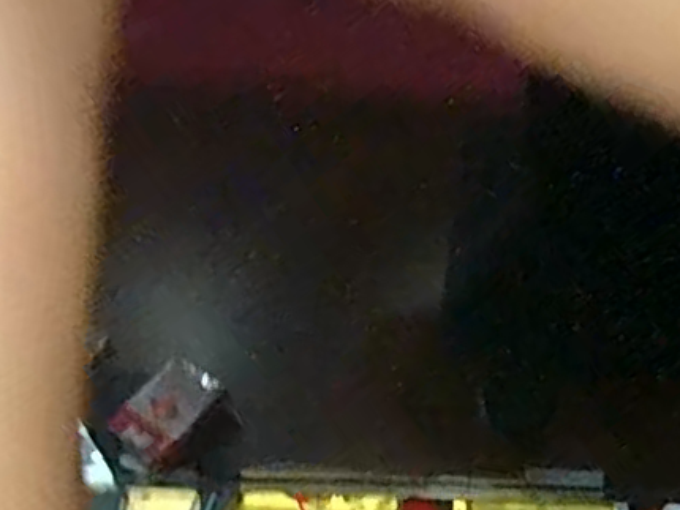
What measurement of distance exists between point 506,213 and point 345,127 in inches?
6.08

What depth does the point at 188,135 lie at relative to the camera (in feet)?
2.592

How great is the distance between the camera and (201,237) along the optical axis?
31.65 inches

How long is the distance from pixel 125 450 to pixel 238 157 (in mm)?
259

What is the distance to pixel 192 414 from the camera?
75.6cm

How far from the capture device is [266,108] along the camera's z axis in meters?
0.790

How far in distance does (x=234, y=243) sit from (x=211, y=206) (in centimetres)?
3.7

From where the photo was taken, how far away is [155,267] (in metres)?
0.795

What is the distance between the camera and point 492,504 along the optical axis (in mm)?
654

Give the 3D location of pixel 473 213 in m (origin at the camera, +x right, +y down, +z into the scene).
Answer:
(0.115, -0.035, 0.793)

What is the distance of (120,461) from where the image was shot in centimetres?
72.8

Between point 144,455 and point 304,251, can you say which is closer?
point 144,455

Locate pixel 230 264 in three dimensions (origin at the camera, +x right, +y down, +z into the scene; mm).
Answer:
(-93, 9, 808)

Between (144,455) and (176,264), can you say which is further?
(176,264)

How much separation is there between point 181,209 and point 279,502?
10.44 inches

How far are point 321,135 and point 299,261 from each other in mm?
110

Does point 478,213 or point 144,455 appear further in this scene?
point 478,213

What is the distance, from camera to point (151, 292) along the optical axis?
0.794 meters

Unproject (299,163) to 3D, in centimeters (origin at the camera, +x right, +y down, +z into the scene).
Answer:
(-3.3, -7.6, 80.1)

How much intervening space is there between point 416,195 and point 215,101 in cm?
18.1

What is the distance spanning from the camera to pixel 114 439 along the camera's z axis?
73.0 centimetres
